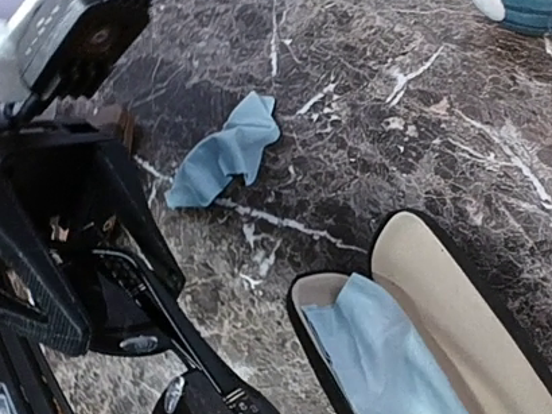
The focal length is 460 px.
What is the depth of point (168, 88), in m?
0.44
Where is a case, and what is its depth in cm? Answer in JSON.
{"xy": [509, 391], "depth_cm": 19.1}
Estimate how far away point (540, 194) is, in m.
0.24
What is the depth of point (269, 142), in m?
0.35
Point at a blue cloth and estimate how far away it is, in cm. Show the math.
Pixel: (228, 154)
Opposite edges: (180, 207), (272, 117)
Size in the image = √((272 - 180)² + (207 - 117)²) = 129 px
Actual size ≈ 10.1 cm
Distance from the camera = focal length · actual size / size in the image = 460 · 10.1 / 129 = 36.0 cm
